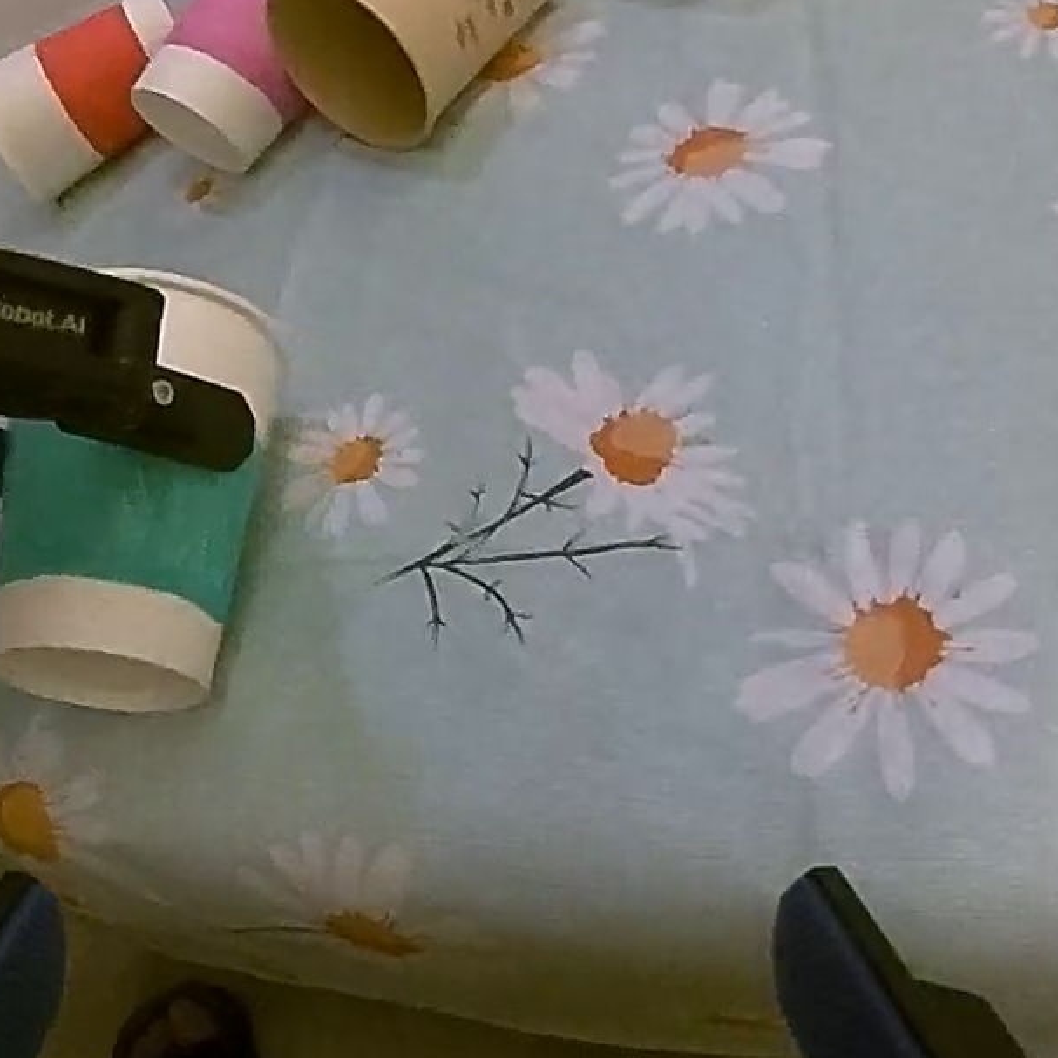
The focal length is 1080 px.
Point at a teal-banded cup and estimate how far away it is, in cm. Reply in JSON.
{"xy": [119, 551], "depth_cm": 22.7}
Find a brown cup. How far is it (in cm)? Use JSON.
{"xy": [408, 16], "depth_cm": 28.3}
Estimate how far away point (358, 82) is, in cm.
33.6
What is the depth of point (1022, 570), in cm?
17.8
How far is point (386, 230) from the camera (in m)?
0.315
